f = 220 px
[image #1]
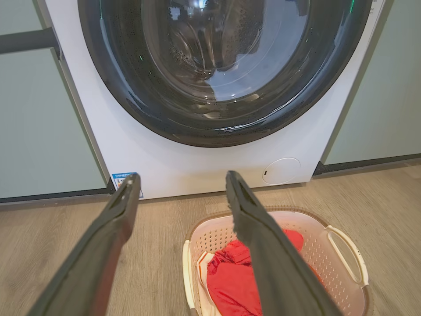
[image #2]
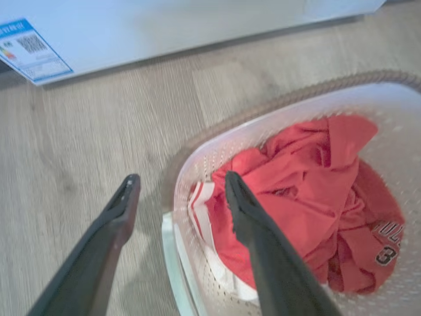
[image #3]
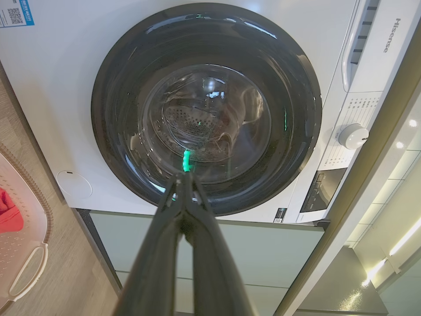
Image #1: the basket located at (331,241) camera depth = 44.0 cm
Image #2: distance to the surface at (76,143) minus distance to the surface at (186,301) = 17.9 cm
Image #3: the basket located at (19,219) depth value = 40.8 cm
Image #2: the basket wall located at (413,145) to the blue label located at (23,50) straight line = 48.4 cm
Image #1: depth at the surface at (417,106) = 61.6 cm
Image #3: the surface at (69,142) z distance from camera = 52.0 cm
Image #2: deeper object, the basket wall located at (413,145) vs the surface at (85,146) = The surface at (85,146)
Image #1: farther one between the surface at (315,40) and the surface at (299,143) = The surface at (299,143)
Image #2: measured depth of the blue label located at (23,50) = 24.6 cm
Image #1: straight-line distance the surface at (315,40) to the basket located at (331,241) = 38.1 cm
